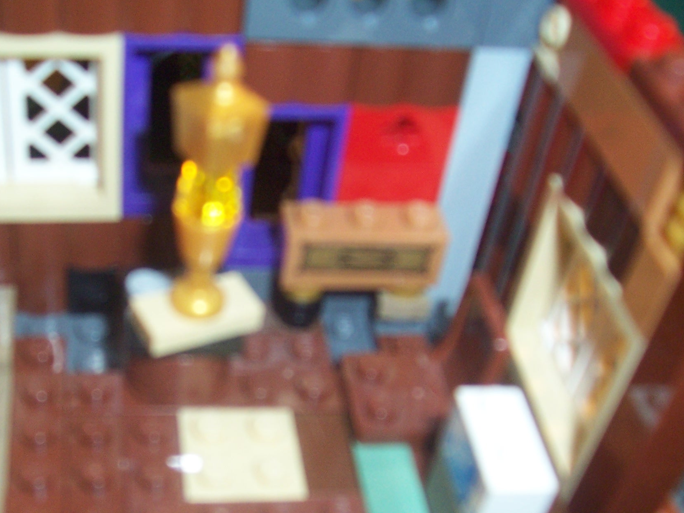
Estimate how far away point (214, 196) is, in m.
0.126
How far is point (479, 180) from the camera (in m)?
0.158
